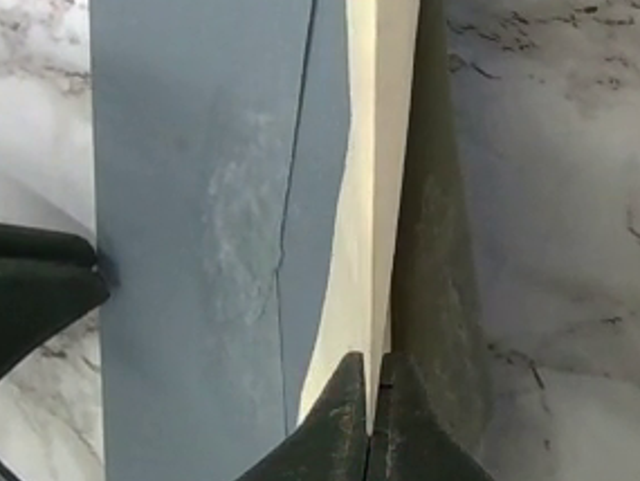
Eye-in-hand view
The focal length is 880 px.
The spot at (124, 225) lies at roughly 27.3 cm from the camera.
For the spot at (23, 365) versus the spot at (598, 52), closer to the camera is the spot at (598, 52).
Measured from the camera, the spot at (333, 66) is 20.4 cm away.
In camera coordinates, the spot at (614, 241) has a depth of 16.5 cm.
For the spot at (270, 300) versus the spot at (544, 243), closer to the camera is the spot at (544, 243).
